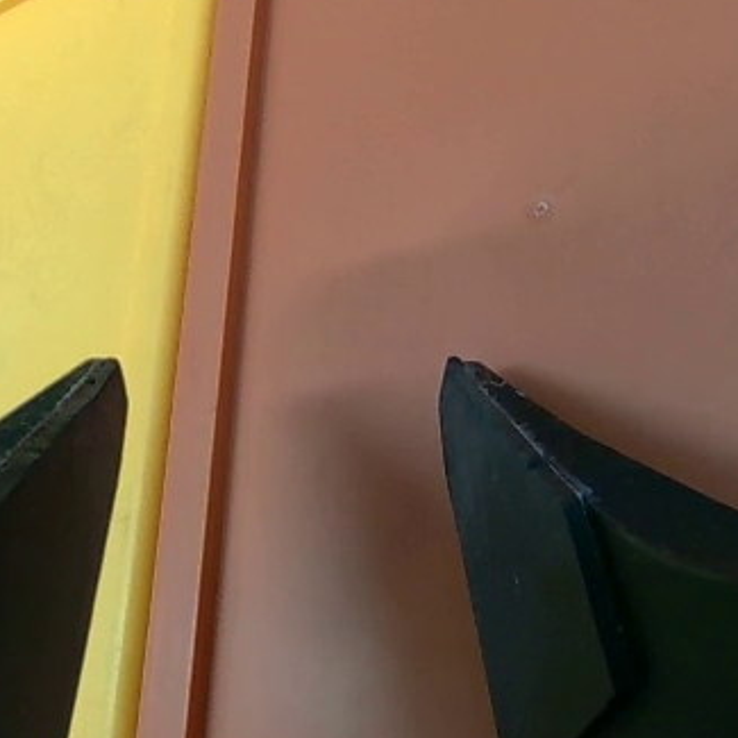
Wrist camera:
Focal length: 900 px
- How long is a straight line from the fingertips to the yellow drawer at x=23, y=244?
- Roughly 13.7 centimetres.
